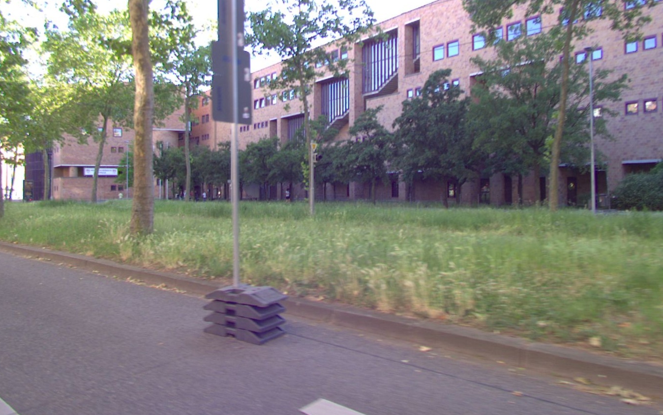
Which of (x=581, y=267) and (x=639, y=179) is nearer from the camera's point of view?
(x=581, y=267)

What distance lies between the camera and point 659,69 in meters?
35.0

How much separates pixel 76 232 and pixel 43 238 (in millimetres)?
1139

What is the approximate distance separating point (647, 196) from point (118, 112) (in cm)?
3563

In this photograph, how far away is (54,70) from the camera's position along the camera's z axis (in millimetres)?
35667

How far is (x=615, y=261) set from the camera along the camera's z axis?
641 cm

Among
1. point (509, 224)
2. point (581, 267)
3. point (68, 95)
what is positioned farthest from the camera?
point (68, 95)

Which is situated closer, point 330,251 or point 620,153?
point 330,251

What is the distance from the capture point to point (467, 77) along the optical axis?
1861 inches

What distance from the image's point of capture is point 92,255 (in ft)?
31.7

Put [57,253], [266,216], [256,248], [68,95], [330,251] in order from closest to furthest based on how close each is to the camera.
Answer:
[330,251] < [256,248] < [57,253] < [266,216] < [68,95]

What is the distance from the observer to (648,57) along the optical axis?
116 feet

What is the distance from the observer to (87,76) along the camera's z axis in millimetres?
35491

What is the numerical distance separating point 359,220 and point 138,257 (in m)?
10.6

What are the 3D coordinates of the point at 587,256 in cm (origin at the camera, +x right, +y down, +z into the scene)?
(334, 62, 660)

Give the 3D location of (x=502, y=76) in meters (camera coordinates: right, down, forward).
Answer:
(10.06, -7.51, 28.88)

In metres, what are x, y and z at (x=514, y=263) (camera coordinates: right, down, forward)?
(2.51, 0.74, 6.92)

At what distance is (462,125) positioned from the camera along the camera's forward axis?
3443cm

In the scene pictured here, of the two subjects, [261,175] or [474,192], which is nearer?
[261,175]

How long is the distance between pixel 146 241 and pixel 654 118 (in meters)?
37.1

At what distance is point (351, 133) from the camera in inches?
1403

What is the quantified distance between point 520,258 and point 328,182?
4040 centimetres

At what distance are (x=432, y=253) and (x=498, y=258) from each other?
984 millimetres
